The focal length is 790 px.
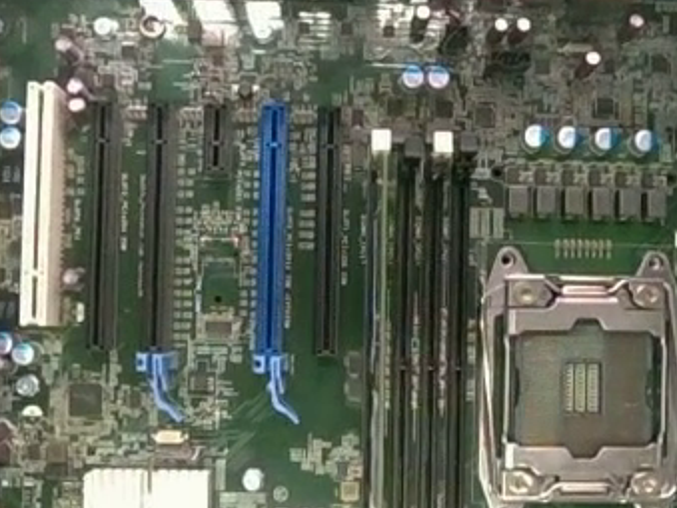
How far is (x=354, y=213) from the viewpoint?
29.5 centimetres

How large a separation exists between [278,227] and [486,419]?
0.342ft

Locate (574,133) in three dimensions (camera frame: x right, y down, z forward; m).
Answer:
(0.087, -0.044, 0.290)

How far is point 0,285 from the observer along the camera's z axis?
0.958 feet

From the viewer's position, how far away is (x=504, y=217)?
295mm

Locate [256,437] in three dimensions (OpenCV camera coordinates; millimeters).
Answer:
(-30, 68, 288)

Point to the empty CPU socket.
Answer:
(580, 391)

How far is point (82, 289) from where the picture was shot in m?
0.291

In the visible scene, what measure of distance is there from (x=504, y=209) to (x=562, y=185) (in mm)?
24

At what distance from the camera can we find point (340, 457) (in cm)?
28.7

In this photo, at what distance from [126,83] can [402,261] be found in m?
0.122

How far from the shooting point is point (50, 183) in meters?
0.283

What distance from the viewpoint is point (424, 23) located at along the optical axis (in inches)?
11.59

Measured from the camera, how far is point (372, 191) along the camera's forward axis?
0.968 ft

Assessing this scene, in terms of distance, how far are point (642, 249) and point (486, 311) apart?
0.214ft
